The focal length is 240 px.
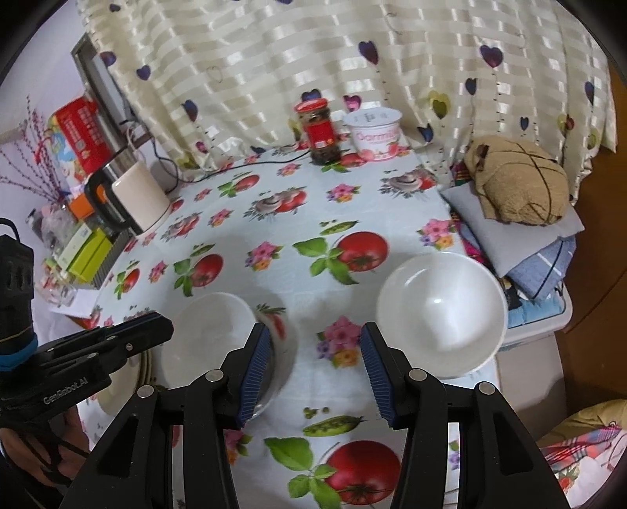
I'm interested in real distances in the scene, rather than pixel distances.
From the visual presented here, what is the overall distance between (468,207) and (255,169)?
0.543m

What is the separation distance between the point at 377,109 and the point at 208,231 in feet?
1.399

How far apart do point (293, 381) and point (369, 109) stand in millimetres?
515

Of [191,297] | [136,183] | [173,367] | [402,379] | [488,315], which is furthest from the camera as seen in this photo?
[136,183]

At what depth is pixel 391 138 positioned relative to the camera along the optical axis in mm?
393

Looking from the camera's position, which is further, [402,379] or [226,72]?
[226,72]

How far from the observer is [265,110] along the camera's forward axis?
0.501m

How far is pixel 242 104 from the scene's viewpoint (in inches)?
18.68

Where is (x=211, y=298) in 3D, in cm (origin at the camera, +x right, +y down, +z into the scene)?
(-10.3, 3.2, 22.7)

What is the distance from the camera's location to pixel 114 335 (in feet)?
0.361

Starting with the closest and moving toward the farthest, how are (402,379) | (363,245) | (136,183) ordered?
(402,379), (363,245), (136,183)

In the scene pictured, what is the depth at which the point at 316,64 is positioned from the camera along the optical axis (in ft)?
1.269

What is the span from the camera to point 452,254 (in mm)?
190

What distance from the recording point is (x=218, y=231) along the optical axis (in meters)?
0.427

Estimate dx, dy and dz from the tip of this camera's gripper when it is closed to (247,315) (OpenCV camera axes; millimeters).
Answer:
(-61, 8, 82)

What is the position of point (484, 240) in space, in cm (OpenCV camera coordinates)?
(39.7, -6.1, 45.3)

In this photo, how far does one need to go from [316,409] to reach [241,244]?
0.279 m

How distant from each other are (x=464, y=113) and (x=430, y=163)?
169 millimetres

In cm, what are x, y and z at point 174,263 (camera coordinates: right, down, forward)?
(-26.7, -0.6, 41.1)

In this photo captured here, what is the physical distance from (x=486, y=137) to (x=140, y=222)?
0.918 meters

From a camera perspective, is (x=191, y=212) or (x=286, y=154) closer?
(x=191, y=212)

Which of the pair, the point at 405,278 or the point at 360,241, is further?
the point at 360,241

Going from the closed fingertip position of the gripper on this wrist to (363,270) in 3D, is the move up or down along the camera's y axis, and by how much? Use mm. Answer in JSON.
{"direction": "up", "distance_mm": 31}

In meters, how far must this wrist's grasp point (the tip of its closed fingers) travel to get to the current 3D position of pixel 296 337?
0.134

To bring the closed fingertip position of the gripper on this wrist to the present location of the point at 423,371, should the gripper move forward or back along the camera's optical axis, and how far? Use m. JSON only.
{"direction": "back", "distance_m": 0.048}

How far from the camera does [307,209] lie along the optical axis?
390mm

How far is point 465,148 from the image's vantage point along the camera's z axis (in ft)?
1.621
